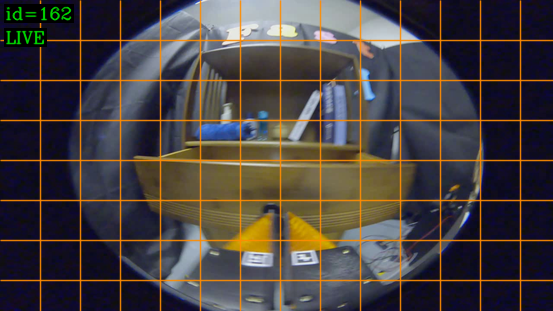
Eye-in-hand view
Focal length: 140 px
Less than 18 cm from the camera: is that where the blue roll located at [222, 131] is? No.
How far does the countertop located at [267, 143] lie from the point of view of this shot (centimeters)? 36.6 cm.
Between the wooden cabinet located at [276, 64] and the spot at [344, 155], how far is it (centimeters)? 49.3 cm.
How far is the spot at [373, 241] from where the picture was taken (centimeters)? 60.0 cm.
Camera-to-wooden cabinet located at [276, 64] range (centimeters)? 46.1 cm.
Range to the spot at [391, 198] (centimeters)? 19.2 cm.
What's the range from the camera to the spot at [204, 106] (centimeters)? 42.8 cm.
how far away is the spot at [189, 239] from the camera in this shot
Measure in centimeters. 54.1 cm.
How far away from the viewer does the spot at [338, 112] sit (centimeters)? 44.4 cm.
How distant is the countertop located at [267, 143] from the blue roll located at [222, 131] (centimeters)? 15.7 cm.
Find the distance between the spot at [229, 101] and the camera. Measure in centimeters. 65.9 cm.
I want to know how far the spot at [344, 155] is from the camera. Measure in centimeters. 40.6 cm.
